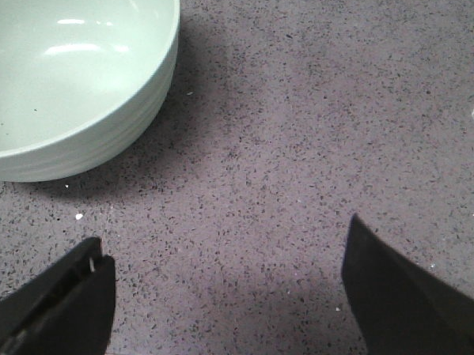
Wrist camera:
Q: Is the bowl at 72,54 inside 10cm of the manipulator's finger tips?
Options: No | Yes
A: No
